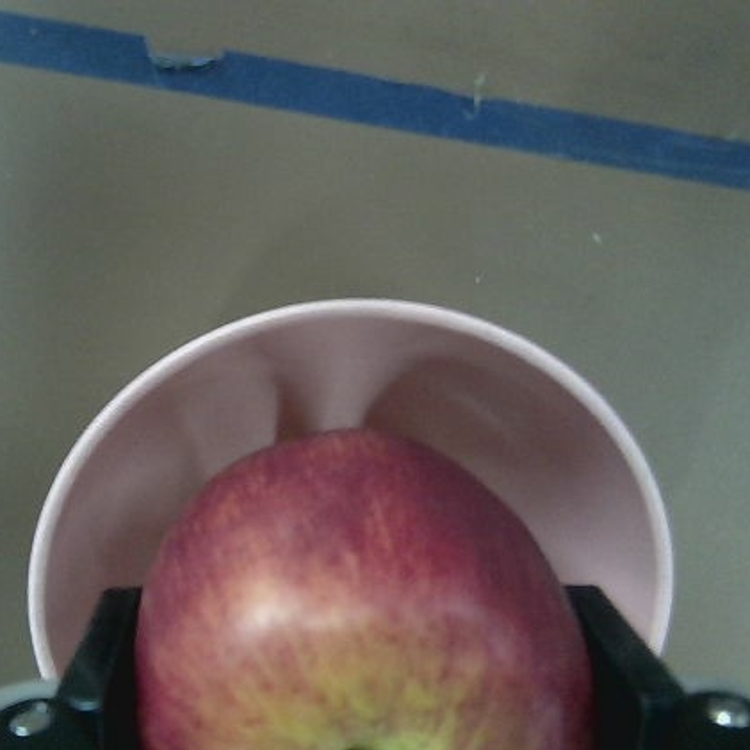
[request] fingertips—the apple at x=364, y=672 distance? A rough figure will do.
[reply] 0.05 m
